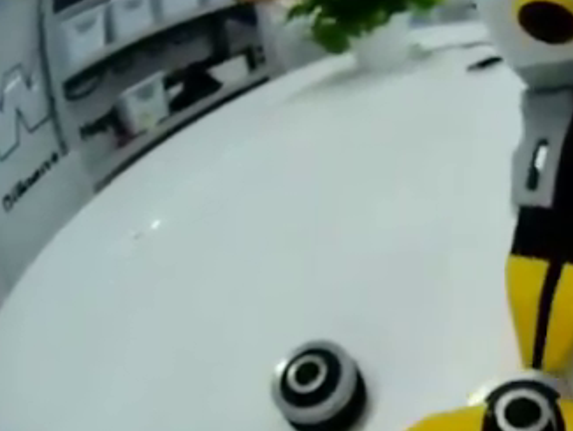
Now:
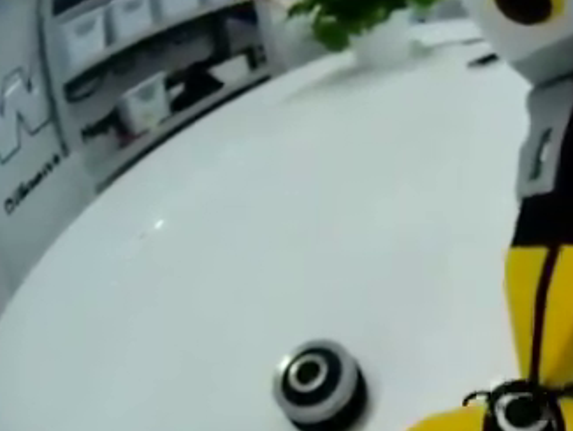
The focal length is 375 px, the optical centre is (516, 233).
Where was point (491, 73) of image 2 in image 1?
[490, 76]
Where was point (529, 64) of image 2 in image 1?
[531, 66]
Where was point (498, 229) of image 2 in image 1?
[497, 235]
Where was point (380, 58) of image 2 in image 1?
[380, 61]
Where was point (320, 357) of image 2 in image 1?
[319, 359]
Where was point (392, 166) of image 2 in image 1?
[392, 168]
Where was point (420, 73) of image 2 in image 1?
[420, 75]
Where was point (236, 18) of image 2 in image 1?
[235, 19]
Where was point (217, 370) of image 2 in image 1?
[214, 369]
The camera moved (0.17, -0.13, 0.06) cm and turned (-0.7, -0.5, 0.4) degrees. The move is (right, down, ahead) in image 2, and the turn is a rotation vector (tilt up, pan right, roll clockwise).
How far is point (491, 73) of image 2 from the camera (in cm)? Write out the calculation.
In image 1: (490, 76)
Lens distortion: too large to triangulate
Estimated depth: about 57.8 cm
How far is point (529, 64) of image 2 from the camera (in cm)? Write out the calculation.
In image 1: (531, 66)
Lens distortion: too large to triangulate
Estimated depth: about 15.1 cm
